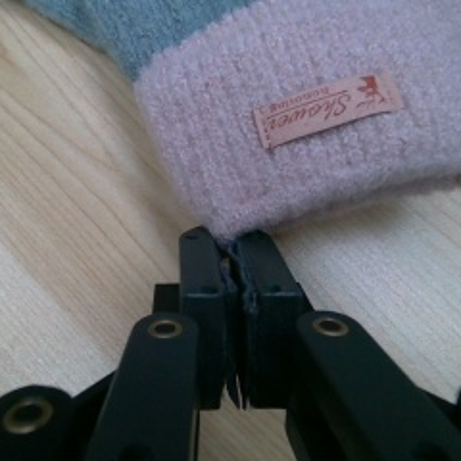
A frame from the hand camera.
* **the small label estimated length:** 3.2 cm
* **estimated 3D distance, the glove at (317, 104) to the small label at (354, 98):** 0.8 cm
